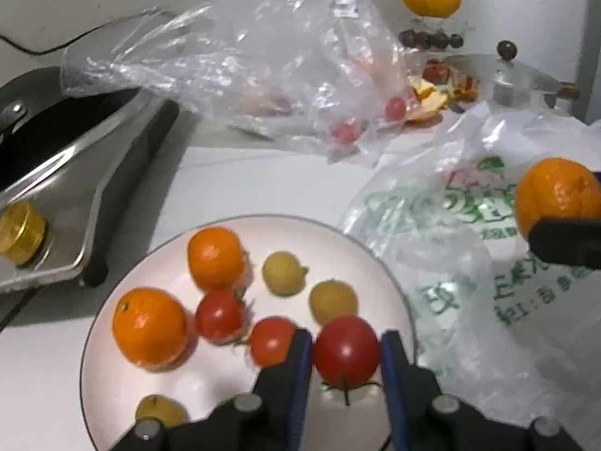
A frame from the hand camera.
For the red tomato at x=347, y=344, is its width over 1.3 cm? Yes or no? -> Yes.
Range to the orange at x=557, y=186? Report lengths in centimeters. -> I'd say 11.0 cm.
